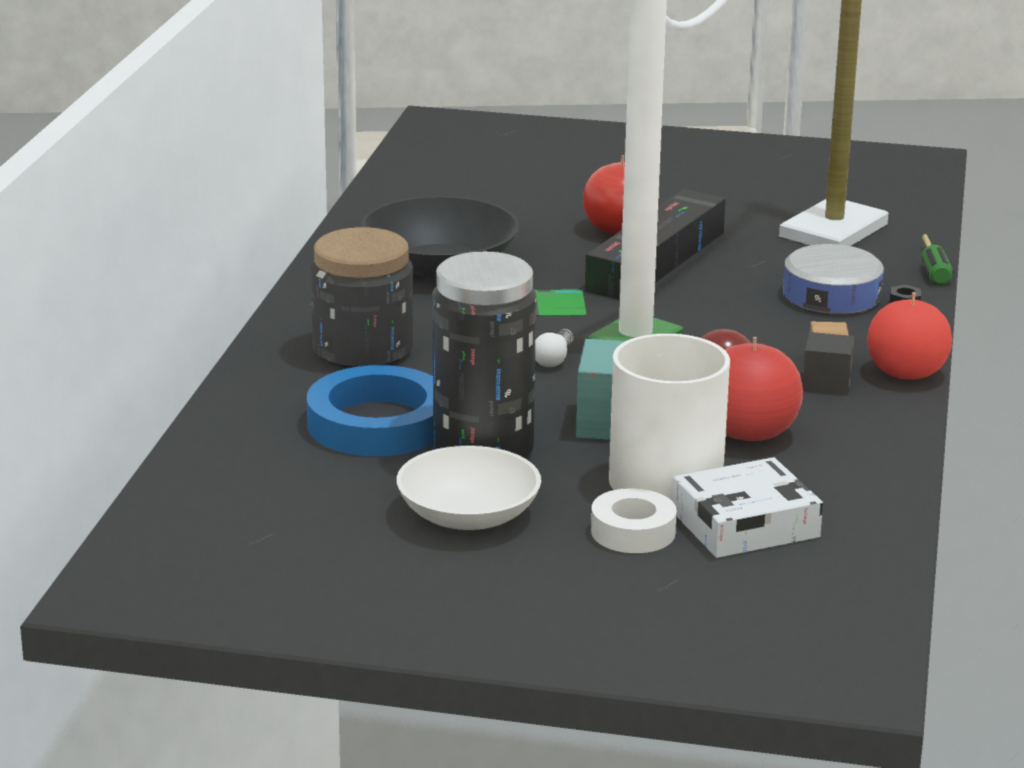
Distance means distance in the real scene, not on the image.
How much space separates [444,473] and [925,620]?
1.214ft

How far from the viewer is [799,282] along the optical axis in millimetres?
1996

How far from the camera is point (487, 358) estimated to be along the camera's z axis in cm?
168.7

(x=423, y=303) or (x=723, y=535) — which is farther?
(x=423, y=303)

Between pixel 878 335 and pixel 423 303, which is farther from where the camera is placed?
pixel 423 303

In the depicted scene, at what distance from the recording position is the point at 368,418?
175.7 cm

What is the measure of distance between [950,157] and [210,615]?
3.622ft

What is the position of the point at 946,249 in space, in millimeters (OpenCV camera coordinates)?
(399, -123, 2135)

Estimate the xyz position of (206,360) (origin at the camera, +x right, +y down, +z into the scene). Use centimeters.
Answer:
(-28.7, -2.2, 218.9)

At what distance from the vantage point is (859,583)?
5.226 ft

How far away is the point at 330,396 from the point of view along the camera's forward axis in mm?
1801

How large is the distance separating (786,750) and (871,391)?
480 millimetres

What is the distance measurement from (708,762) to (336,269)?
4.356 feet

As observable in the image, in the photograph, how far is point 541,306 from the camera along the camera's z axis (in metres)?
2.006

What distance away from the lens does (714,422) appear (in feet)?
5.481

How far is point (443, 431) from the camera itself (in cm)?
172.8

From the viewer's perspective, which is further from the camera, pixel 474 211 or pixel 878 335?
pixel 474 211
